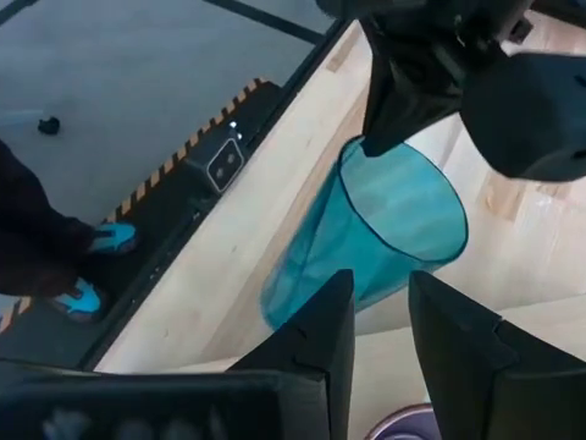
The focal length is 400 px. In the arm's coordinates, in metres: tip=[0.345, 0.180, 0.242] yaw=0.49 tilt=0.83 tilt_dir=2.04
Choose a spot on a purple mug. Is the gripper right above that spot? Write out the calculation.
Purple mug: pixel (399, 423)
Going straight down, the gripper lands at: (358, 379)
Gap right in the image ≈ 0.026 m
Gap up in the image ≈ -0.033 m
Image right, in the arm's axes = (cos(yaw), sin(yaw)) = (cos(0.49), sin(0.49)) = (0.882, 0.471)
Image up, in the arm's axes = (-sin(yaw), cos(yaw)) = (-0.471, 0.882)
Move = gap right × image right + gap up × image up = 0.026 × (0.882, 0.471) + (-0.033) × (-0.471, 0.882) = (0.038, -0.017) m
Goal = tip + move = (0.345, 0.180) + (0.038, -0.017) = (0.383, 0.163) m
Length of the move = √(0.038² + (-0.017)²) = 0.042 m
Lined up (within 0.02 m)? 0.042 ≥ 0.02, so no
